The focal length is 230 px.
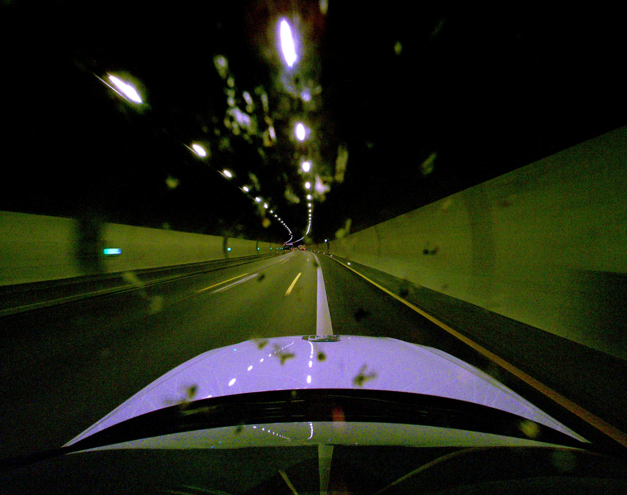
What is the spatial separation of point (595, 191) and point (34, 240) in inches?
714

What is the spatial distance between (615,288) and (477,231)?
302 cm

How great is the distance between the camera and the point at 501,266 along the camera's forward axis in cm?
535

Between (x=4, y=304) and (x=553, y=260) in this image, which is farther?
(x=4, y=304)

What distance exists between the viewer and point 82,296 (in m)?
7.14

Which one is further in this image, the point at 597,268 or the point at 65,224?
the point at 65,224

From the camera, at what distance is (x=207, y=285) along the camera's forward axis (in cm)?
976

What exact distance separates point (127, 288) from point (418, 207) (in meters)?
11.4

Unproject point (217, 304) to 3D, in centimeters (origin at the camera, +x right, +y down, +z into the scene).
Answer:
(-274, 158, 638)

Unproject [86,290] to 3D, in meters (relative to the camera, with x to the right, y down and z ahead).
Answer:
(-7.18, 1.37, 7.29)

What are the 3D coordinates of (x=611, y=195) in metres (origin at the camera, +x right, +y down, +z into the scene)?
(4.11, -0.70, 3.29)

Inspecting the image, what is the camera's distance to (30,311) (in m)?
5.81

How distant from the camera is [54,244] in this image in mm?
11271

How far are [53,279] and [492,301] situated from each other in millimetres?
17296

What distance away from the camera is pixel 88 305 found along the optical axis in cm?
663

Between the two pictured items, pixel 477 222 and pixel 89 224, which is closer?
pixel 477 222

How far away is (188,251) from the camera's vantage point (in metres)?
23.1

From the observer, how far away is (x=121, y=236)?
49.4 ft

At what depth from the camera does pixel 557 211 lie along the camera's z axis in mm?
4048

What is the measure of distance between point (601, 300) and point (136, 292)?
12.1 m

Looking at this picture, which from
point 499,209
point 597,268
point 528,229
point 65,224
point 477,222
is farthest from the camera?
point 65,224

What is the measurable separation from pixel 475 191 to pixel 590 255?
2746mm

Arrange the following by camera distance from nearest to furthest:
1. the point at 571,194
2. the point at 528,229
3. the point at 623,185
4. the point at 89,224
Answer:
the point at 623,185
the point at 571,194
the point at 528,229
the point at 89,224
